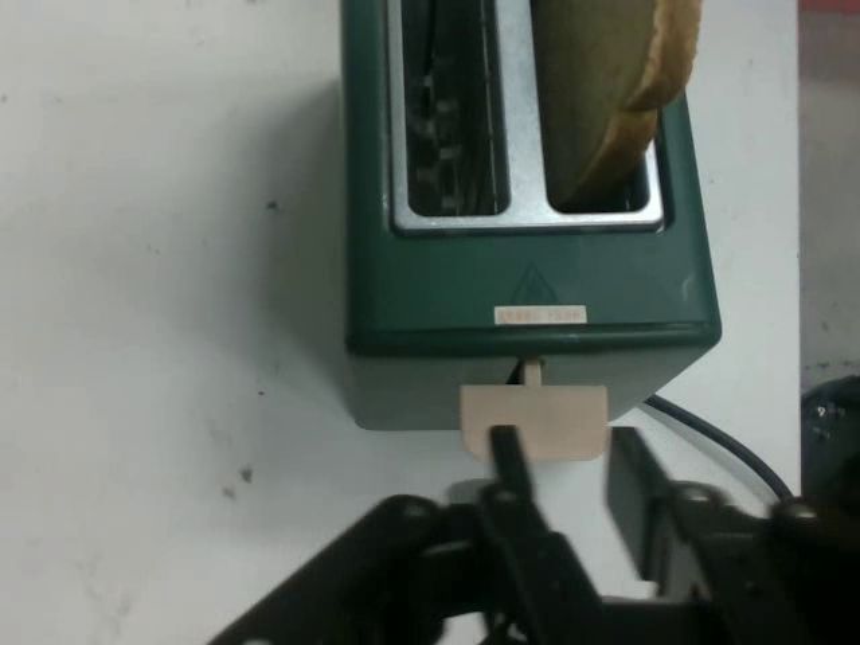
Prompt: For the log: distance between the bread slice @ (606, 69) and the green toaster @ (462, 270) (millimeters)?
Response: It comes to 87 millimeters.

